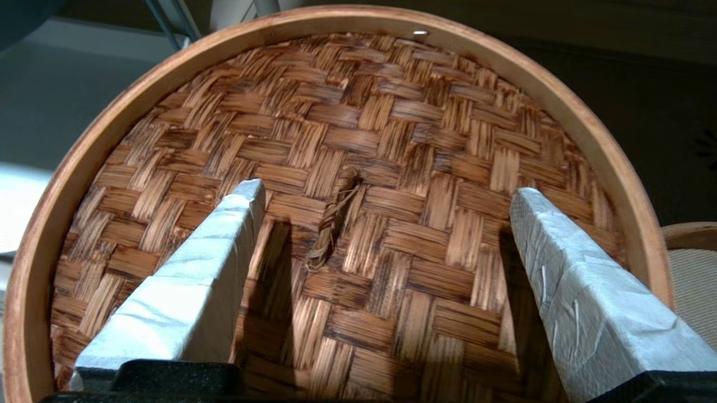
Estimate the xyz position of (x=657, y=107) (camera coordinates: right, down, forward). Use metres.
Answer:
(0.446, -0.150, 0.535)

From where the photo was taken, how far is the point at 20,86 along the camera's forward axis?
21.88 inches

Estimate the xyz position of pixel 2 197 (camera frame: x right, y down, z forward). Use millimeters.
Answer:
(-460, -12, 463)

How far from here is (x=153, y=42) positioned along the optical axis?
1.896 feet

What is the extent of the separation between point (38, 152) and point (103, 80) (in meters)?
0.140

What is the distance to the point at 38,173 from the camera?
0.478m

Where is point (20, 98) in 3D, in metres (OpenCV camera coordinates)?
(-0.514, -0.165, 0.544)

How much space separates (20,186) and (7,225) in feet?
0.189

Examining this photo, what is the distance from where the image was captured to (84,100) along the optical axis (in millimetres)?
532

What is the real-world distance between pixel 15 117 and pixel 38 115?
1.37 inches

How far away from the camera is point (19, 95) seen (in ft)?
1.794

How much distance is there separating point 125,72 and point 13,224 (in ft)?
0.861

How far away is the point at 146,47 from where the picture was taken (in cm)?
57.5

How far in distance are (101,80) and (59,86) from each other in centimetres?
6.5

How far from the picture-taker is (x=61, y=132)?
1.665 ft

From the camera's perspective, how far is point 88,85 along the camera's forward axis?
54.6 centimetres

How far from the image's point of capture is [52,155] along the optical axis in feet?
1.606
